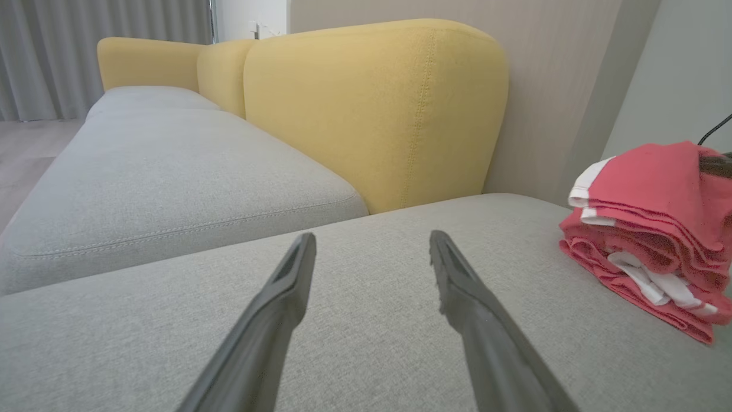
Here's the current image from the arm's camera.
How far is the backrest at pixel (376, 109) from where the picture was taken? 60.8 cm
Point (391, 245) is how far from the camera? 32.7 cm
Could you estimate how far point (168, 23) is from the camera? 278.2 cm
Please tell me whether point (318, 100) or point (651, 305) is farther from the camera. point (318, 100)
